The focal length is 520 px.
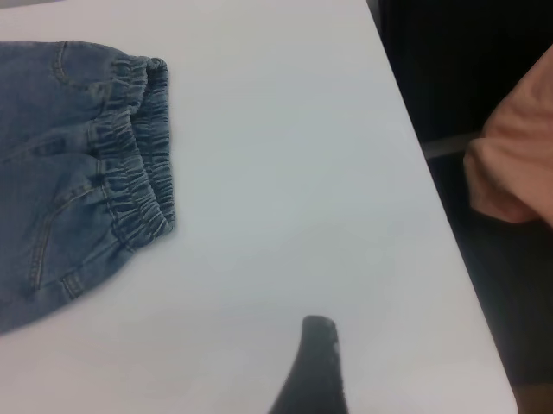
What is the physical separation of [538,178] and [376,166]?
306mm

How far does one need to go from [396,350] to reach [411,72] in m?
0.51

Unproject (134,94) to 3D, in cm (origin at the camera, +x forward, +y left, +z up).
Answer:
(57.9, 15.1, 12.9)

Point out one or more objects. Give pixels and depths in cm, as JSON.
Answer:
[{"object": "waistband", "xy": [143, 146], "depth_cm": 54.3}]

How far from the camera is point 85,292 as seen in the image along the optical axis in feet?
1.52

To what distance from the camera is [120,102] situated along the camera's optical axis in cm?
57.4

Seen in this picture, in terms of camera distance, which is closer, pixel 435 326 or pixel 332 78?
pixel 435 326

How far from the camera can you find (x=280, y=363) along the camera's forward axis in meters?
0.42

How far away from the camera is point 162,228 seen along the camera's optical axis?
48.8 centimetres

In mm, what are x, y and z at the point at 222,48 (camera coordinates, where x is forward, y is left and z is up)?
(628, 59, 194)

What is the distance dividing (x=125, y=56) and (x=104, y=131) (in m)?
0.11

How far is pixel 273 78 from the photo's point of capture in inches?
23.46

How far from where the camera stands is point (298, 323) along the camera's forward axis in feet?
1.44

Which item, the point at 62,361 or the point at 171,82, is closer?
the point at 62,361

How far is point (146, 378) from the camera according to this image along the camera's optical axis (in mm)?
423

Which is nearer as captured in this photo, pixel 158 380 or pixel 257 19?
pixel 158 380

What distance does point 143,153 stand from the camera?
1.762 feet

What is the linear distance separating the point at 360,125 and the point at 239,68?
0.525ft
